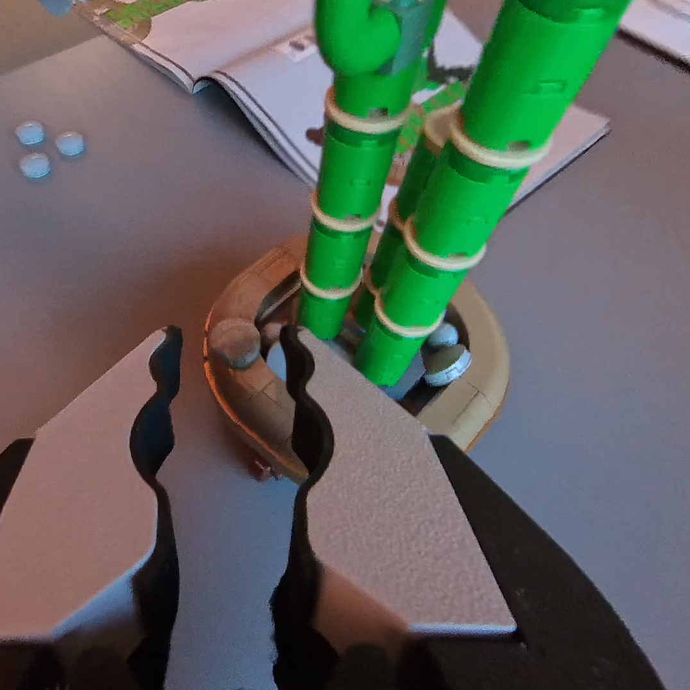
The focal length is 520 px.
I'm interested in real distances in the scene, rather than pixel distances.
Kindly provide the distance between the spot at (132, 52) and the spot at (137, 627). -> Roughly 36.9 cm.
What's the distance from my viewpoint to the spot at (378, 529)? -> Roughly 7.7 cm.
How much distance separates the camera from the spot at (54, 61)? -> Roughly 31.1 cm.
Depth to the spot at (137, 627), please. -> Roughly 6.5 cm.
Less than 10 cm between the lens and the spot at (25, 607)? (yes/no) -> Yes.
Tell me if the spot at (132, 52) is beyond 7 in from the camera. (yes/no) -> Yes.
